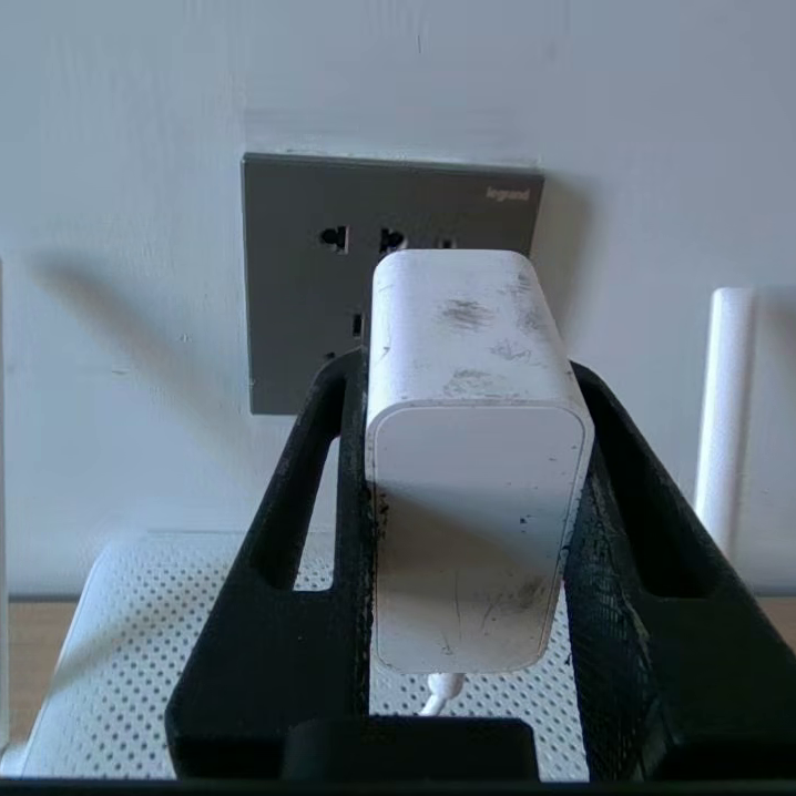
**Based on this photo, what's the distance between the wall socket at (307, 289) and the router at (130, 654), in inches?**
approx. 5.6 in

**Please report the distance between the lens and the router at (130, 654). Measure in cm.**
approx. 25.2 cm

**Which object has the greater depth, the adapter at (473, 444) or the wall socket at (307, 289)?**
the wall socket

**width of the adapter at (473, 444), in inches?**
approx. 1.1 in

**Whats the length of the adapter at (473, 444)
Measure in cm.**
approx. 7.0 cm

